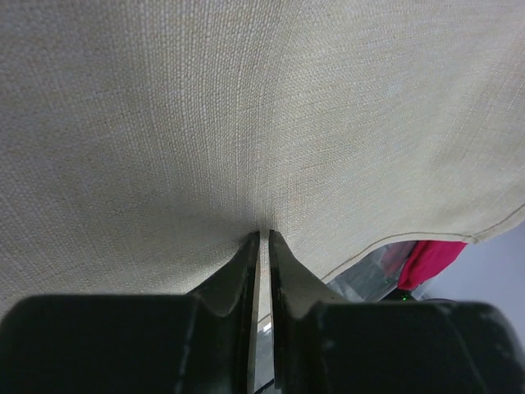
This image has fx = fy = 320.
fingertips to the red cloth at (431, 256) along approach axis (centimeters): 11.7
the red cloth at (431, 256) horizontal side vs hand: right
